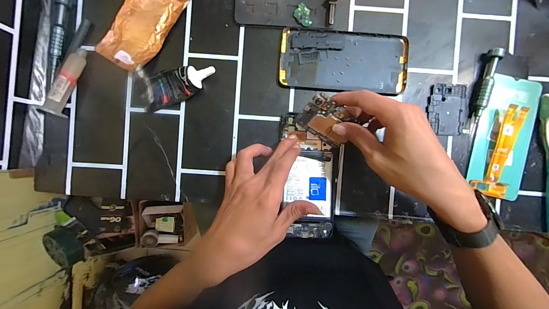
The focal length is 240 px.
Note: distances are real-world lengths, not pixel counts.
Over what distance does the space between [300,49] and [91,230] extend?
3.391 ft

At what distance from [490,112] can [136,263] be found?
1.21 m

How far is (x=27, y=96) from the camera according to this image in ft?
0.97

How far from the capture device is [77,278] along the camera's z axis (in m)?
0.97

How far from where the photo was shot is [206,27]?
0.31 metres

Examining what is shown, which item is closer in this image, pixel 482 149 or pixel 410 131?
pixel 410 131

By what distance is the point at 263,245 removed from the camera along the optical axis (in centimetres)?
24.9

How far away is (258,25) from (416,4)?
0.21m

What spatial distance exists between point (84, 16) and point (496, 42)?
1.773ft

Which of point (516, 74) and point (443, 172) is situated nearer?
point (443, 172)

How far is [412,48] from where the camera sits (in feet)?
1.03

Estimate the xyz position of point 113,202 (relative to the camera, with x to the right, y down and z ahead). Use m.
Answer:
(-0.642, 0.190, 0.953)

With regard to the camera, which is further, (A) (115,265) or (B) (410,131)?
(A) (115,265)

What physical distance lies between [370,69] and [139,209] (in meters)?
1.00

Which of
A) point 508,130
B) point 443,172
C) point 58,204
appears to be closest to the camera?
point 443,172

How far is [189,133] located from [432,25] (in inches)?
13.80

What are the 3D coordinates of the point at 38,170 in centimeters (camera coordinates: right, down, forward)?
(-30.1, 2.1, 30.5)

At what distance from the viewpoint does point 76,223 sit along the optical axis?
3.026 ft

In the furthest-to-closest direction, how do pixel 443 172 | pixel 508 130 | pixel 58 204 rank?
pixel 58 204 → pixel 508 130 → pixel 443 172

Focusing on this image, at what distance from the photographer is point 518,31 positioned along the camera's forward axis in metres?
0.31

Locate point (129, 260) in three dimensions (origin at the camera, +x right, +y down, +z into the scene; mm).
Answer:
(-594, 432, 981)

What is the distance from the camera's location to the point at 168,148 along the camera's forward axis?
31.2 centimetres

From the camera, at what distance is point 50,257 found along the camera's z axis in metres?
0.92
